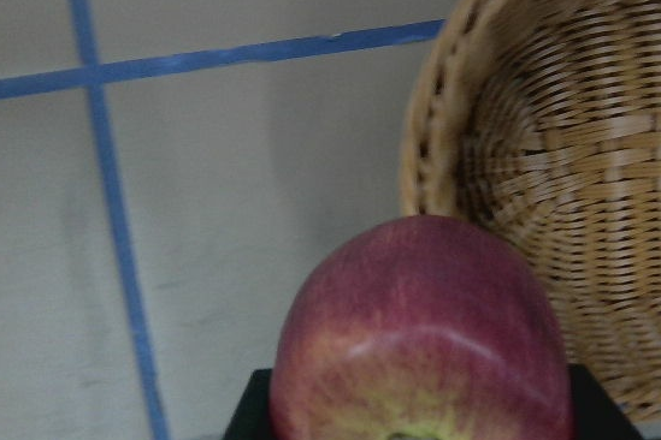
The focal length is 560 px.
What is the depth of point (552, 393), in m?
0.118
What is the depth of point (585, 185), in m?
0.302
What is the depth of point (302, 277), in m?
0.317
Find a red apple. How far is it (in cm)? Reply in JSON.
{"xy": [419, 364], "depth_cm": 11.3}
